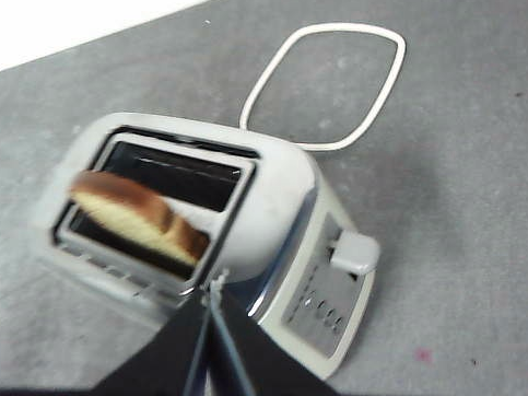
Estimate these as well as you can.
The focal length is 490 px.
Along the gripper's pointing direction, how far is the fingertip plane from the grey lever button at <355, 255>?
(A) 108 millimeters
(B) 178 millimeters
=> (B) 178 millimeters
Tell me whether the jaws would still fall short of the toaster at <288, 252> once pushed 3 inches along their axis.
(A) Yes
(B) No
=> (A) Yes
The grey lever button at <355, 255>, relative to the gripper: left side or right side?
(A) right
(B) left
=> (A) right
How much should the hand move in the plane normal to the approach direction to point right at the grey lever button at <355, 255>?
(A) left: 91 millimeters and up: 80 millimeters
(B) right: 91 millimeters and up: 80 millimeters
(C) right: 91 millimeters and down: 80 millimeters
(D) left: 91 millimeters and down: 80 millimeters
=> (C) right: 91 millimeters and down: 80 millimeters
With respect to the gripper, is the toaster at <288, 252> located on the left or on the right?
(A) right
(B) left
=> (A) right
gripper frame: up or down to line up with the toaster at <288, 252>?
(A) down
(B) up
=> (A) down
